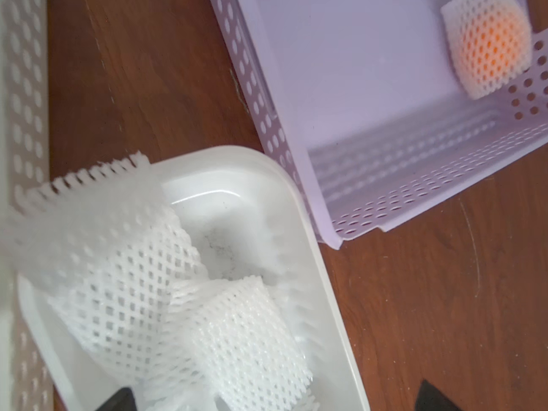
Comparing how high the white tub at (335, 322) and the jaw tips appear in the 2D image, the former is higher.
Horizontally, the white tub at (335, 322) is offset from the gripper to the right.
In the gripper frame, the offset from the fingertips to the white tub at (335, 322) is 4.1 cm right, 5.6 cm down and 9.1 cm forward.
